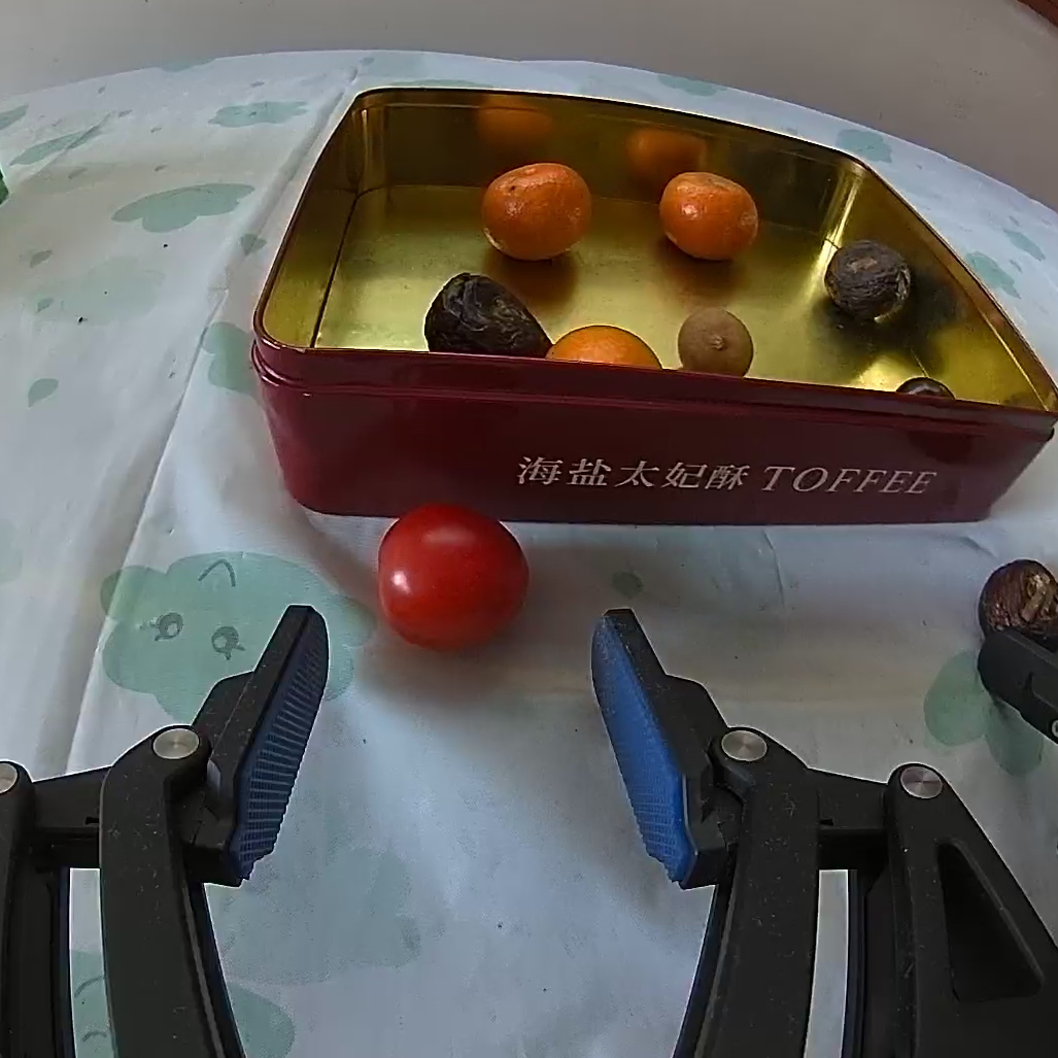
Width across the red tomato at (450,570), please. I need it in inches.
It's about 1.2 inches across.
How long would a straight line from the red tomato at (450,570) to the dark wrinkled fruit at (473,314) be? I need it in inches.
Somewhere around 2.9 inches.
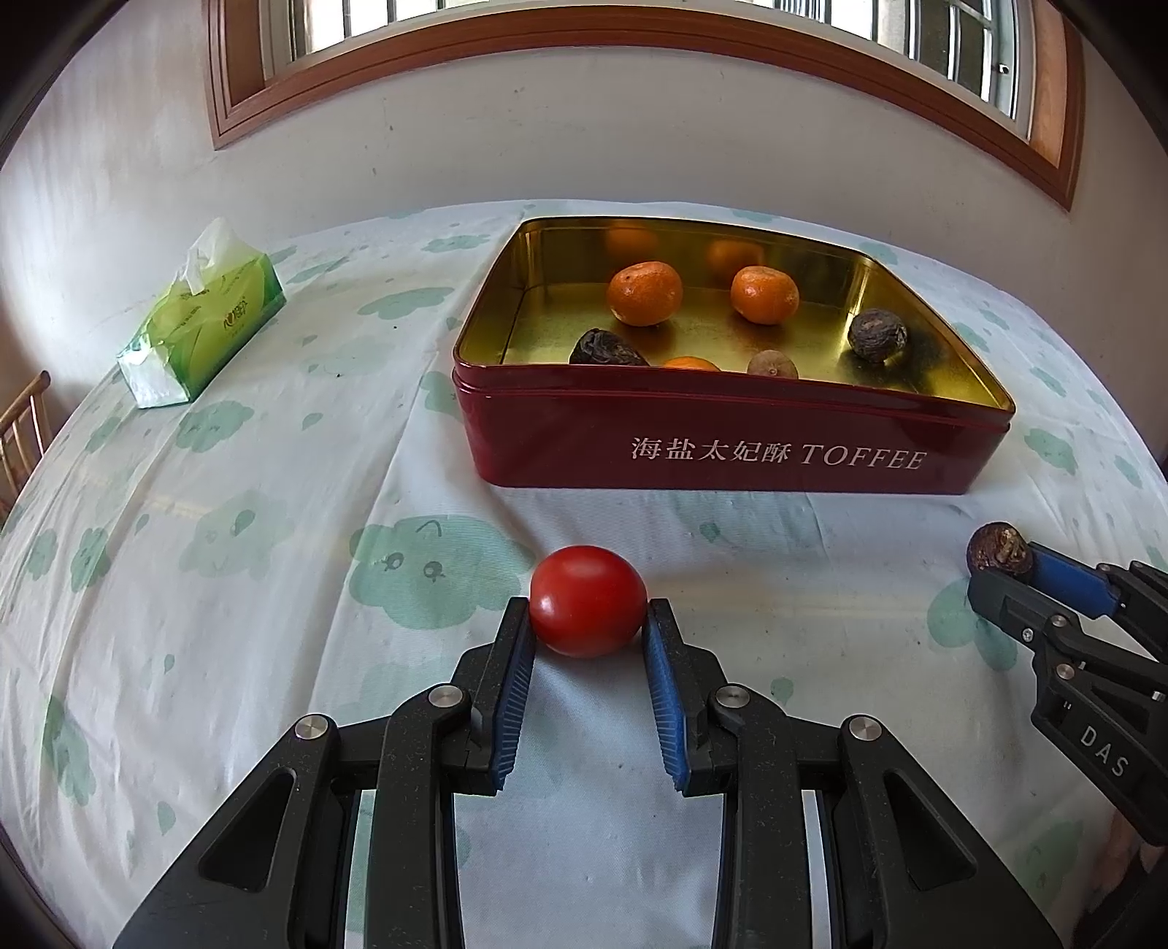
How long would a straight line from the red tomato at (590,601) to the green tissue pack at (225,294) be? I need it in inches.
Somewhere around 13.6 inches.
